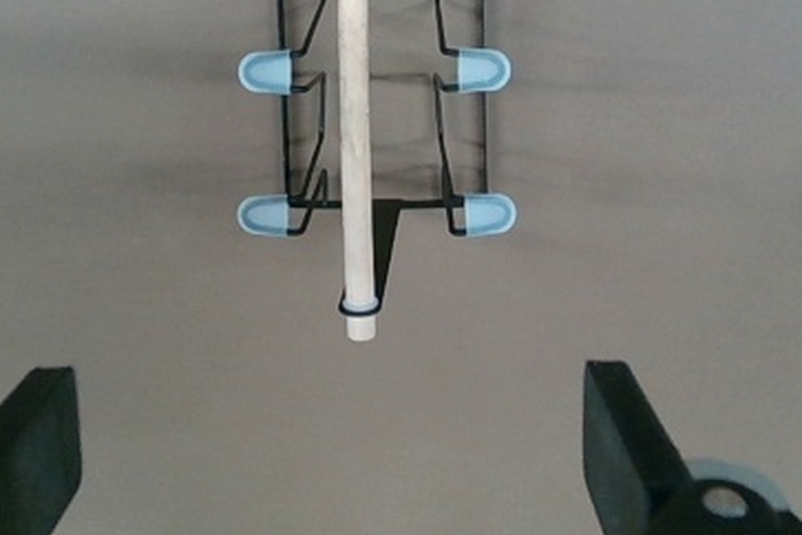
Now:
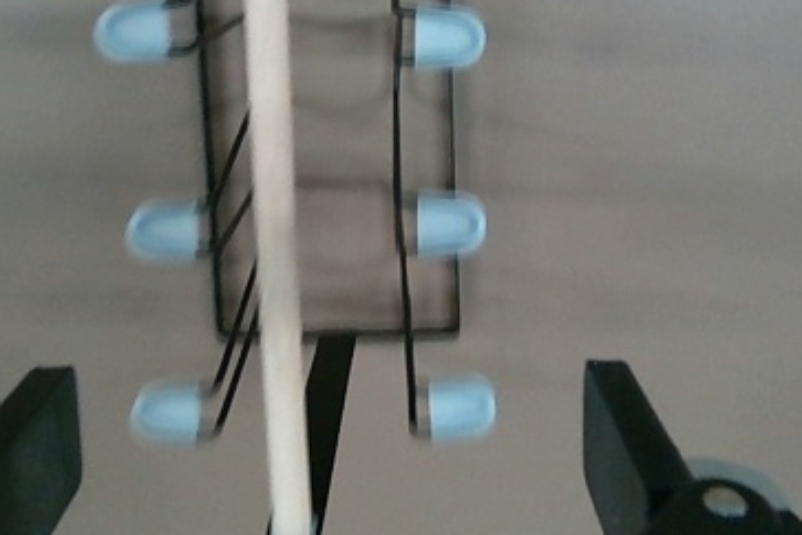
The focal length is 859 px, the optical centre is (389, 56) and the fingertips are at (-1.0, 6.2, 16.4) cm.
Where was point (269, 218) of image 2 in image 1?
[351, 49]
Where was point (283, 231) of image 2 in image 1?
[361, 59]
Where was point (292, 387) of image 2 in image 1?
[364, 179]
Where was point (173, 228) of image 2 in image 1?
[274, 67]
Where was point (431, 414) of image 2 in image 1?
[466, 215]
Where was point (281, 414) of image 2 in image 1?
[354, 198]
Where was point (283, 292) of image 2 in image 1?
[360, 108]
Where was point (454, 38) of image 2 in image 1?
out of view
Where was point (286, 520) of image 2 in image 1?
[359, 280]
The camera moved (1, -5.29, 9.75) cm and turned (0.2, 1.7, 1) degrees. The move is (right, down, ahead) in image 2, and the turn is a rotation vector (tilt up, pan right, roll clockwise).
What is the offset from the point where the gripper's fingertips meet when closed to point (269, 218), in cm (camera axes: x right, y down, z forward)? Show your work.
Match in image 1: (351, 49)
Lens distortion: small
Corrected for the turn = (351, 49) rotated by (-0.2, -1.7, -1) degrees = (325, 53)
Shift in y = 53 - 218 = -165 px
Pixels from centre = 53 - 56 = -3 px
Depth = (focal length * move down - pixels from centre * move ahead) / shift = (859 * (-5.29) - (-3) * 9.75) / (-165) = (-4544.11 - (-29.25)) / (-165) = -4514.86 / (-165) = 27.4 cm
Right of the camera = (x - centre x) * depth / focal length = (269 - 389) * 27.4 / 859 = -3.8 cm
Down from the camera = (y - centre y) * depth / focal length = (218 - 56) * 27.4 / 859 = 5.2 cm
Offset = (right, down, depth) - fingertips = (-3.8, 5.2, 27.4) - (-1.0, 6.2, 16.4) = (-2.8, -1.0, 11.0) cm
Would the fingertips close on that exact spot? no
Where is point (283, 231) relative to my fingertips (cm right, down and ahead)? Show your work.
Match in image 1: (361, 59)
Lens distortion: small
Corrected for the turn = (361, 59) rotated by (-0.2, -1.7, -1) degrees = (336, 63)
Shift in y = 63 - 231 = -168 px
Pixels from centre = 63 - 56 = 7 px
Depth = (focal length * move down - pixels from centre * move ahead) / shift = (859 * (-5.29) - 7 * 9.75) / (-168) = (-4544.11 - 68.25) / (-168) = -4612.36 / (-168) = 27.5 cm
Right of the camera = (x - centre x) * depth / focal length = (283 - 389) * 27.5 / 859 = -3.4 cm
Down from the camera = (y - centre y) * depth / focal length = (231 - 56) * 27.5 / 859 = 5.6 cm
Offset = (right, down, depth) - fingertips = (-3.4, 5.6, 27.5) - (-1.0, 6.2, 16.4) = (-2.4, -0.6, 11.1) cm
Would the fingertips close on that exact spot? no
